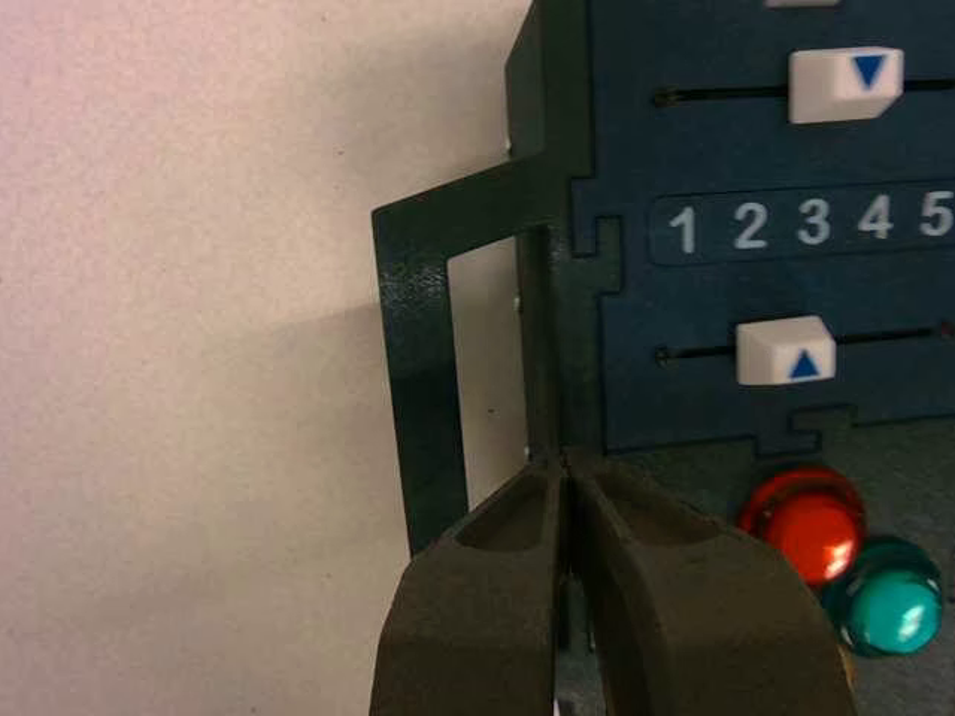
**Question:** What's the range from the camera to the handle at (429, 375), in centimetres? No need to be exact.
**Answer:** Estimated at 14 centimetres.

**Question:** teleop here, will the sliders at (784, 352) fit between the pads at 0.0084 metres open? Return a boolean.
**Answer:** false

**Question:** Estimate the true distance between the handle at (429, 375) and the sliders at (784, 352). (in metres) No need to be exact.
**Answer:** It's about 0.08 metres.

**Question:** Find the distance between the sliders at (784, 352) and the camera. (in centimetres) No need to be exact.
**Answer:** About 14 centimetres.

